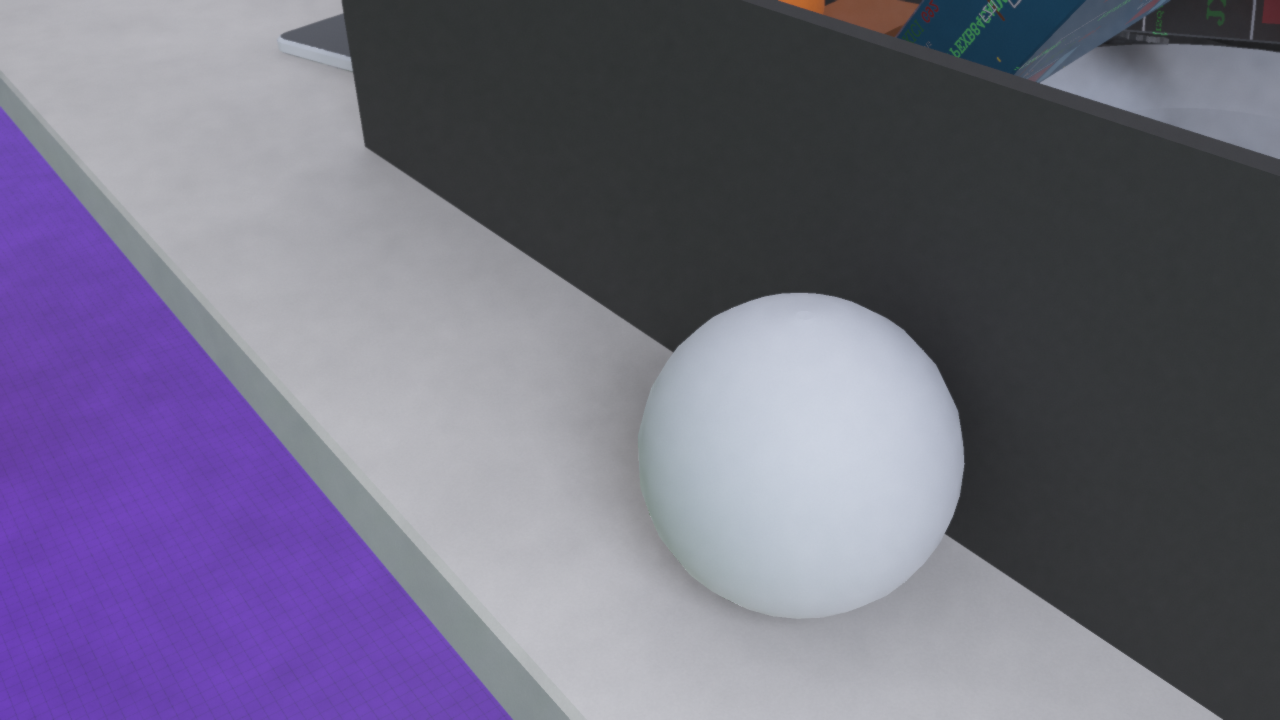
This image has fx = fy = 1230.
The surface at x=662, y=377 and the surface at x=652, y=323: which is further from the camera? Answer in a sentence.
Of the two, the surface at x=662, y=377 and the surface at x=652, y=323, the farther is the surface at x=652, y=323.
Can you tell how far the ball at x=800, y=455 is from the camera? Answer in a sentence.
The camera is separated from the ball at x=800, y=455 by 9.8 inches.
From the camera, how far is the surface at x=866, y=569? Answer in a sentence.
The camera sees the surface at x=866, y=569 at a depth of 10.1 inches.
